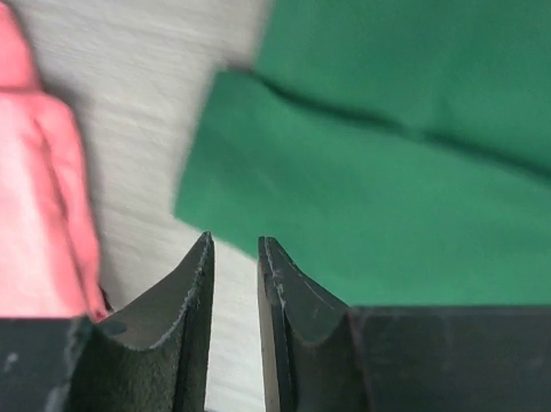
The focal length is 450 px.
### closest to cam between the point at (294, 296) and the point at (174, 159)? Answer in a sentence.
Of the two, the point at (294, 296) and the point at (174, 159), the one nearest the camera is the point at (294, 296).

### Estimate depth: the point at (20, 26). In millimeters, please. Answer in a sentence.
The camera's distance to the point at (20, 26) comes out to 234 millimeters.

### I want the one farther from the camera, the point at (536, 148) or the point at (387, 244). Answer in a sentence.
Of the two, the point at (536, 148) and the point at (387, 244), the farther is the point at (387, 244).

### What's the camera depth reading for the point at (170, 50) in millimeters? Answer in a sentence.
Looking through the camera, the point at (170, 50) is about 228 millimeters away.

